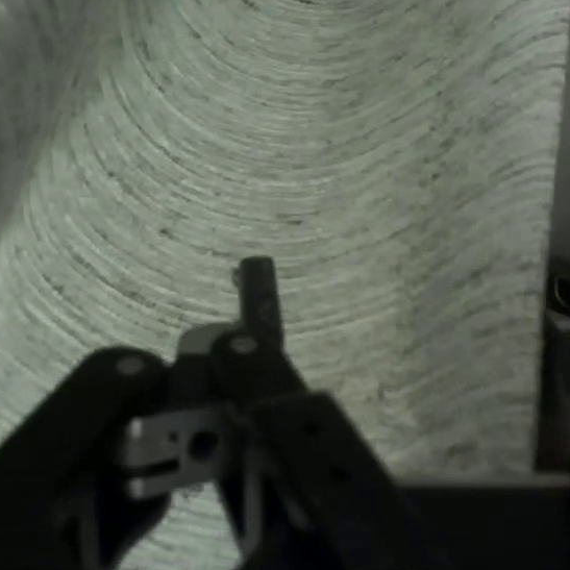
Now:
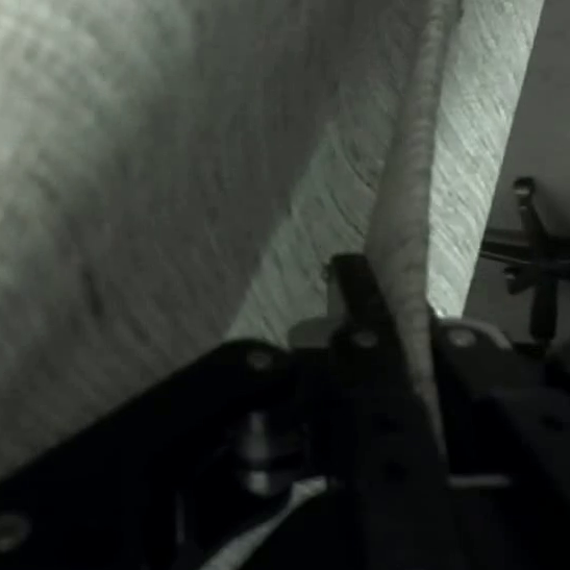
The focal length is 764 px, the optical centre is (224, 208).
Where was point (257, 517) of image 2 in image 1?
on the gripper
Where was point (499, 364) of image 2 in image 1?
on the gripper
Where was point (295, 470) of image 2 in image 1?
on the gripper
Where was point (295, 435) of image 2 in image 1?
on the gripper
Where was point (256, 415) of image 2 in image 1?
on the gripper
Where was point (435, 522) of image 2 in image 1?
on the gripper
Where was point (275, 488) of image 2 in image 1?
on the gripper
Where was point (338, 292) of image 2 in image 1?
on the gripper
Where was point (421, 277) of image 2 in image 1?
on the gripper
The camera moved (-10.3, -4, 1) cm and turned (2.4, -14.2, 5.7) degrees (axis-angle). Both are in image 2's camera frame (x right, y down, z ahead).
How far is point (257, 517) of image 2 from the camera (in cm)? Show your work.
Match in image 1: it moves with the camera, so can't triangulate
Depth: about 12.0 cm
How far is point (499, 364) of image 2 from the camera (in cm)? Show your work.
Match in image 1: it moves with the camera, so can't triangulate
Depth: about 12.1 cm
